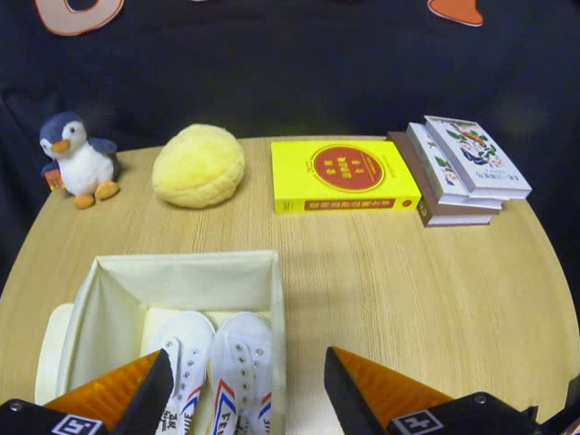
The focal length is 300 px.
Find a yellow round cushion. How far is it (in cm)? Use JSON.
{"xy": [198, 165], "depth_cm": 47.1}
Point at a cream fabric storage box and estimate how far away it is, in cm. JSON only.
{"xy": [185, 279], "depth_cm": 31.5}
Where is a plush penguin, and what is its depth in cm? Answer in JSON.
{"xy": [79, 160], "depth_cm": 52.2}
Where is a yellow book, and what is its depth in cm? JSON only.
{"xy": [343, 176], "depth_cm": 51.8}
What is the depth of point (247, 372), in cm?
29.6
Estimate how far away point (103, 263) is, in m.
0.29
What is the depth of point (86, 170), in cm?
53.8
